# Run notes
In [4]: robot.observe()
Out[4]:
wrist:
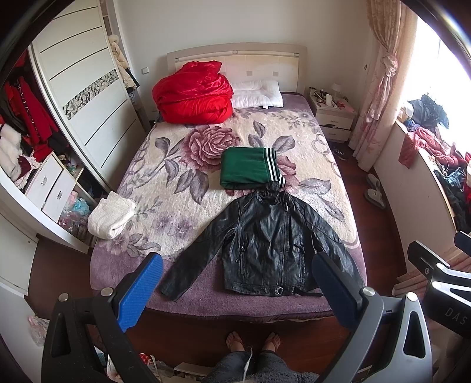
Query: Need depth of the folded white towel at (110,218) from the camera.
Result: Around 82.8 cm
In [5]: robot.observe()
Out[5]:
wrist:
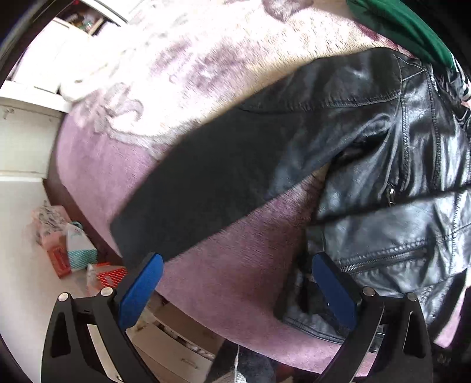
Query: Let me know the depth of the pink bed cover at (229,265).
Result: Around 21.5 cm
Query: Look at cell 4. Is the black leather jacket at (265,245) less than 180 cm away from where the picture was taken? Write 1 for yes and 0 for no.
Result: 1
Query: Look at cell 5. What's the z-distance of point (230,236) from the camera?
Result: Around 21.4 cm
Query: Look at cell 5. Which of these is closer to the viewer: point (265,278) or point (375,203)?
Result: Point (375,203)
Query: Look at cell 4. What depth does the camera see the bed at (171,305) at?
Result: Around 65.3 cm
